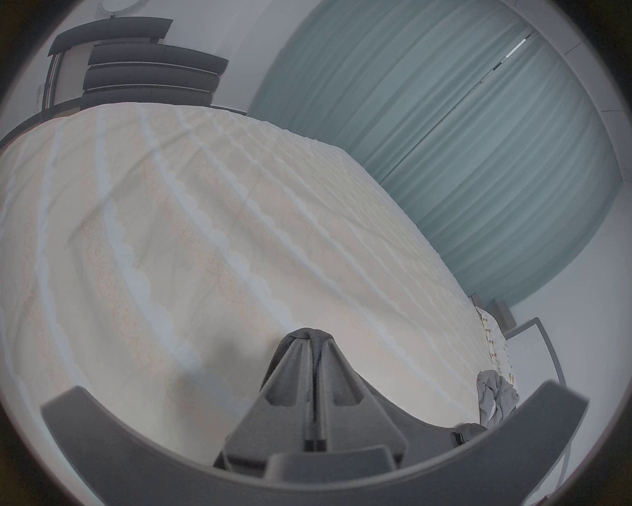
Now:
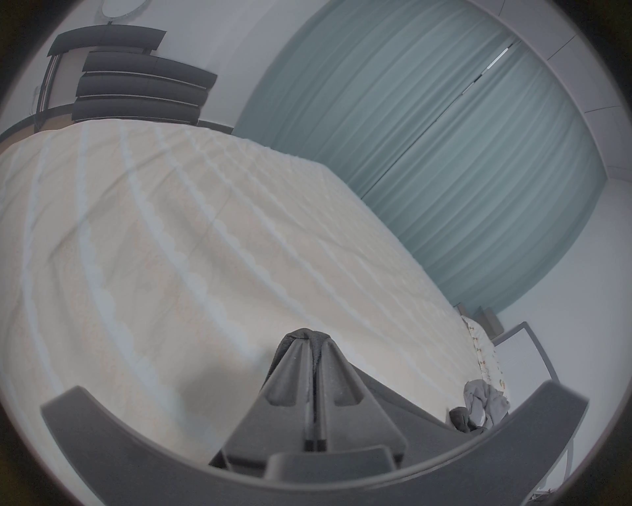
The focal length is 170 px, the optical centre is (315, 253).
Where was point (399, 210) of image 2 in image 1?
[417, 196]
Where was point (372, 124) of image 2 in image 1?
[390, 108]
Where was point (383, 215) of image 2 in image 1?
[400, 201]
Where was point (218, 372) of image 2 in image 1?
[265, 353]
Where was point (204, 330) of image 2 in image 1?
[249, 309]
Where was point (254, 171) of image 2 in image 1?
[279, 153]
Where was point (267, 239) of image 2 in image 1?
[300, 220]
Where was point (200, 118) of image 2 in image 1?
[213, 103]
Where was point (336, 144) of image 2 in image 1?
[352, 128]
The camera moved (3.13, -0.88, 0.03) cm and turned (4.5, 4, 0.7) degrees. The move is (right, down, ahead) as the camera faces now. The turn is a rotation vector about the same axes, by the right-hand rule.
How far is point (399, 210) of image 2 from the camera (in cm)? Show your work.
Match in image 1: (417, 196)
Lens distortion: too large to triangulate
Depth by eye ≈ 120.3 cm
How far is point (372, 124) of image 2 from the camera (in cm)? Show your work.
Match in image 1: (390, 108)
Lens distortion: too large to triangulate
Depth by eye ≈ 106.0 cm
